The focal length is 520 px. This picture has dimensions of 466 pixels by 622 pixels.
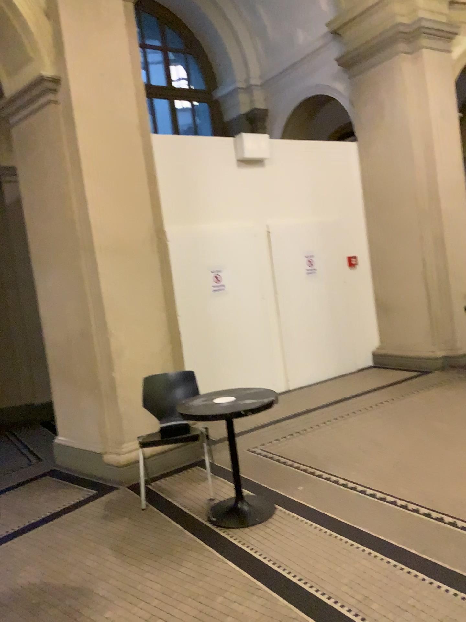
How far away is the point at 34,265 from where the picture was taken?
14.9ft

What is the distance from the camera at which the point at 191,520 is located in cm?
325

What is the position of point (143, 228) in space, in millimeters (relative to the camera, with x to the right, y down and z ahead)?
(-732, -625, 4258)

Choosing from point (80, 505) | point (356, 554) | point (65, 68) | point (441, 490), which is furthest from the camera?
point (65, 68)

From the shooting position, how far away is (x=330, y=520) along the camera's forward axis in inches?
119

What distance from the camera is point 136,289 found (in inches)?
165

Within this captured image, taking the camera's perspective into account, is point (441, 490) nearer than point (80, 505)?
Yes

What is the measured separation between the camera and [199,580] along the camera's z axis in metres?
2.59

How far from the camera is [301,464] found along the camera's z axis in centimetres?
393

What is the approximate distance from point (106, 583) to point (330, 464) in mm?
1842

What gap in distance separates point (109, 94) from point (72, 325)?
190 centimetres

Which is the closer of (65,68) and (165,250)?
(65,68)

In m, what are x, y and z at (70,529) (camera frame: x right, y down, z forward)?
(-1.04, 1.45, 3.32)

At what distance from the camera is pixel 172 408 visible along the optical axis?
3910mm

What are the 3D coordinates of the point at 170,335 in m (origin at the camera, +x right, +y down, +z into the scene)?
(-0.53, 0.26, 4.40)

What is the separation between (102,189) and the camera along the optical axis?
411 centimetres

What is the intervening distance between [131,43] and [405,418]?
4.02 m

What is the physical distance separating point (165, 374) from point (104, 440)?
0.74 meters

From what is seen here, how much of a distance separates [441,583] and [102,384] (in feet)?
9.12

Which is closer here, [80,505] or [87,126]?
[80,505]

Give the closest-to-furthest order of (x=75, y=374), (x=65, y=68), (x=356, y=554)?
(x=356, y=554), (x=65, y=68), (x=75, y=374)

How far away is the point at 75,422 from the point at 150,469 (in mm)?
839

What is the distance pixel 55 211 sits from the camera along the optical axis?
429 centimetres
